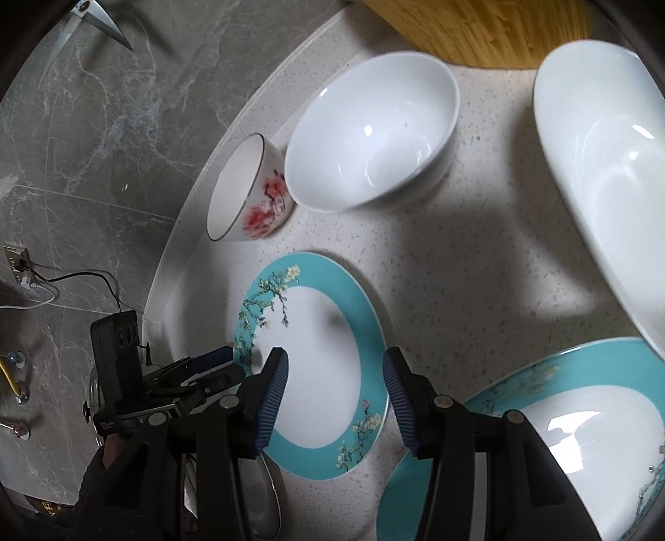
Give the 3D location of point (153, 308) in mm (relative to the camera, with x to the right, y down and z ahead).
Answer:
(-466, 56, 551)

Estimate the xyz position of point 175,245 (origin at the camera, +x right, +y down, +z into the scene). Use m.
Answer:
(-0.281, -0.074, 0.396)

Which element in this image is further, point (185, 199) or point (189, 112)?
point (185, 199)

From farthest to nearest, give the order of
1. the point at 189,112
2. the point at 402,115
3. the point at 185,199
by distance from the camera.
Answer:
the point at 185,199
the point at 189,112
the point at 402,115

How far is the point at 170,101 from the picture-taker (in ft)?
0.65

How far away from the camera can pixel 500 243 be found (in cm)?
11.0

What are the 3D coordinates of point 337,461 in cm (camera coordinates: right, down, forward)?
(0.4, 11.2, 13.6)

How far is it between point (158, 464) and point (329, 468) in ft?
0.42

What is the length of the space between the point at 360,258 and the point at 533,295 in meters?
0.11

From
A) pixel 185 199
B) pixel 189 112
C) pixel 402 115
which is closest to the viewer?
pixel 402 115

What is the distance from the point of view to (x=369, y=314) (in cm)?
14.2

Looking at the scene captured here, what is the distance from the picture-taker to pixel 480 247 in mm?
117

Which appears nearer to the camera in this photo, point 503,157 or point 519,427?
point 519,427

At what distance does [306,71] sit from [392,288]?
26.4 centimetres

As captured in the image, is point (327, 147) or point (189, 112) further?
point (189, 112)

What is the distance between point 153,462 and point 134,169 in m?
0.38

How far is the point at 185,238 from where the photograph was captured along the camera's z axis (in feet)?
1.28

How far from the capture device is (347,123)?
0.519ft

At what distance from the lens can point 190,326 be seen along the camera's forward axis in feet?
1.28

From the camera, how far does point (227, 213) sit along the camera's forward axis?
240mm

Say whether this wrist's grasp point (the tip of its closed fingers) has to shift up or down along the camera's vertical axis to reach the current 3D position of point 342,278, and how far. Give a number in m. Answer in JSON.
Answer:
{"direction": "up", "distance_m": 0.041}

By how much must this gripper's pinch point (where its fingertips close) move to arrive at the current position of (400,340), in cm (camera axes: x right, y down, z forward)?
(3.8, -0.6, 1.1)

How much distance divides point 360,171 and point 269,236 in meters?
0.12

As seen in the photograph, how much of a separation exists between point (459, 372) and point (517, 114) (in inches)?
6.34

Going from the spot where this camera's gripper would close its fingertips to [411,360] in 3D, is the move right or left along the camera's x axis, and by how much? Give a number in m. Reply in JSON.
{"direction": "right", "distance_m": 0.043}

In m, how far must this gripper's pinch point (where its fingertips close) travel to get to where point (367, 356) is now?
0.02

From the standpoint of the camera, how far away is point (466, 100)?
0.409 feet
